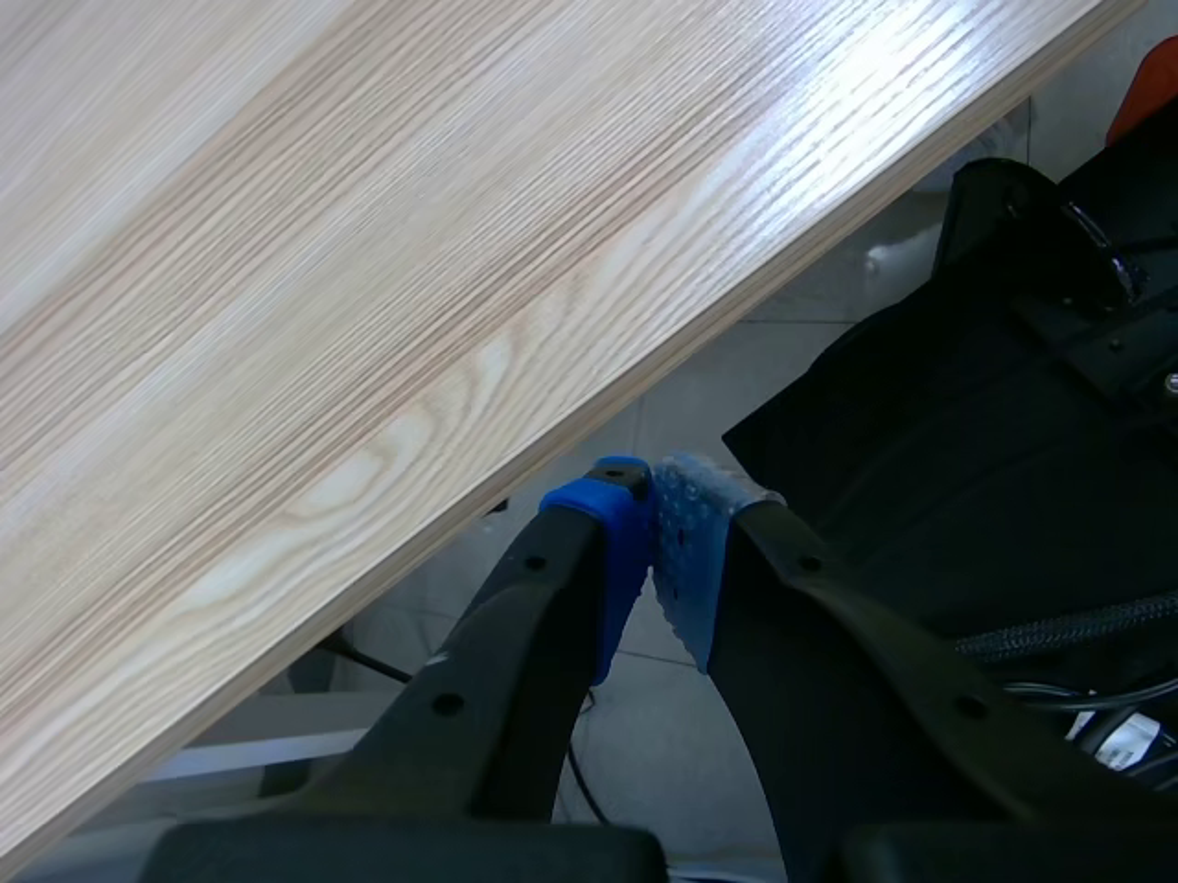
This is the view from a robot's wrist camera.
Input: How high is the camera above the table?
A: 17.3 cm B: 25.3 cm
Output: A
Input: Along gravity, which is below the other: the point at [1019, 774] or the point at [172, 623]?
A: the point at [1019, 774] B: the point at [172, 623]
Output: B
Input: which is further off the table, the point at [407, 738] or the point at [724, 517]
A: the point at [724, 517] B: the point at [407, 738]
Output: B
